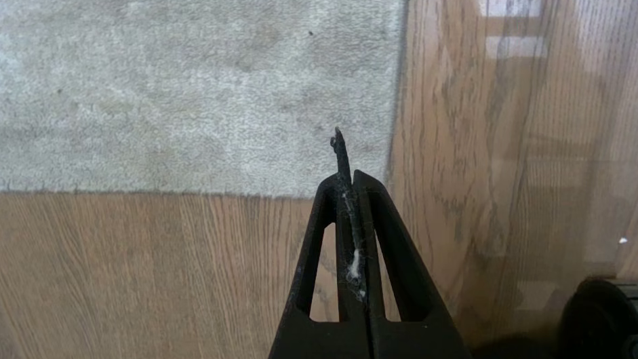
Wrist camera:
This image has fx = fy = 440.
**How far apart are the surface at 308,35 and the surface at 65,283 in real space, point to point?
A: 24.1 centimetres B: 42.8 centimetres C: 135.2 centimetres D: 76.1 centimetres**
B

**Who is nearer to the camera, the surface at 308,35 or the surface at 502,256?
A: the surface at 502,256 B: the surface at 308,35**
B

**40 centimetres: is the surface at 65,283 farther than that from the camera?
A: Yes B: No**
A

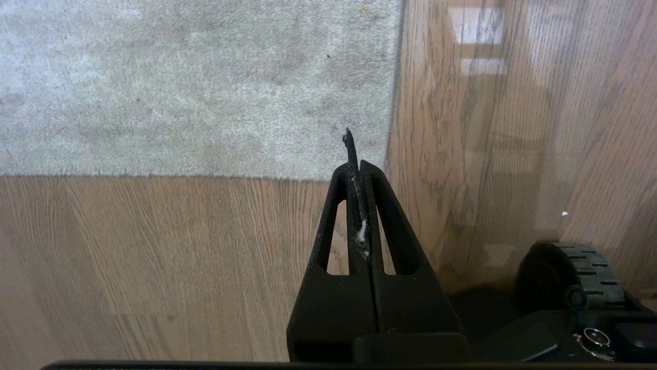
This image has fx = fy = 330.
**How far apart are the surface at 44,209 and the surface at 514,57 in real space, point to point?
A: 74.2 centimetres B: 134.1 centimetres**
A

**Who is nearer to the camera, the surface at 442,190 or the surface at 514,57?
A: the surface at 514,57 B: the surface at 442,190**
A

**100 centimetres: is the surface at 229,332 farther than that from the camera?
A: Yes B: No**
B

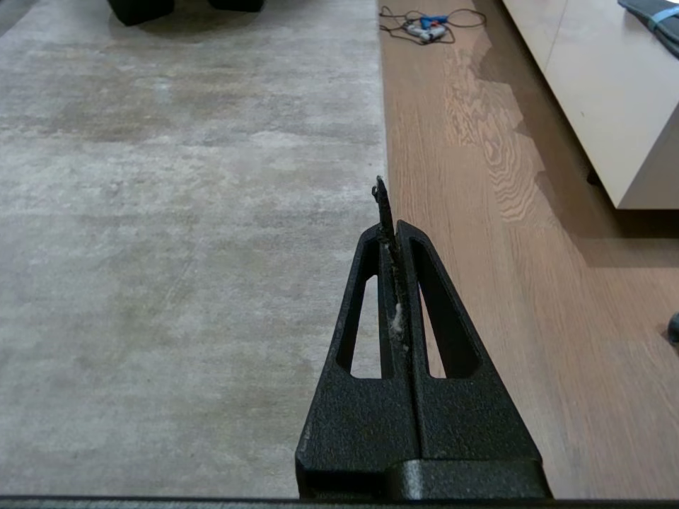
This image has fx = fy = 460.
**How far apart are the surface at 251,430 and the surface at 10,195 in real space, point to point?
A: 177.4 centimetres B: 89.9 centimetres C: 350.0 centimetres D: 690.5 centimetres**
B

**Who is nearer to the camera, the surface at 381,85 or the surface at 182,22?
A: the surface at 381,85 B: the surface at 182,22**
A

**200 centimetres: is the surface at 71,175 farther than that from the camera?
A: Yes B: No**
B

